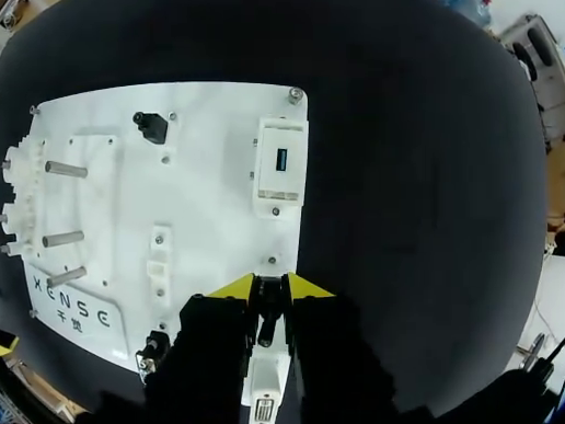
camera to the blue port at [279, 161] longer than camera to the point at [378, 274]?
no
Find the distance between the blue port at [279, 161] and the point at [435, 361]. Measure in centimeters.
25.8 cm
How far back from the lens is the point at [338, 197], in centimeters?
15.7 cm
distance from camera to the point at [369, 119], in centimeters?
15.7 cm
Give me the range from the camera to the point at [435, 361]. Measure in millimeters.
171 mm
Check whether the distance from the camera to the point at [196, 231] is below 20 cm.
yes
